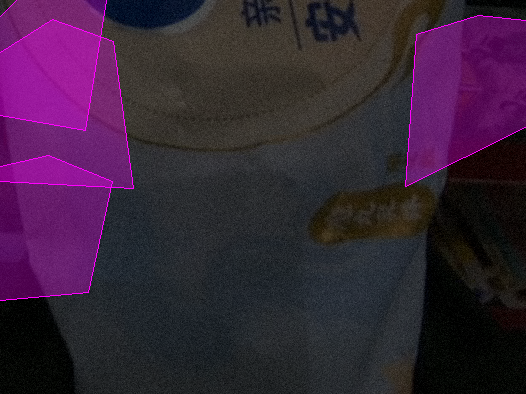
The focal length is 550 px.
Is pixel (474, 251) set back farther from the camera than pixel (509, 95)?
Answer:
Yep.
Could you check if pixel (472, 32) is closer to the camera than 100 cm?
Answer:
Yep.
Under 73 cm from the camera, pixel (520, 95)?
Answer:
Yep.
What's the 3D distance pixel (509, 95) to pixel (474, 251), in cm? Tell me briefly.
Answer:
My estimate is 49.5 cm.
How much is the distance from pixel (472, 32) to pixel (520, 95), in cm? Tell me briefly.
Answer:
Estimated: 6.4 cm.
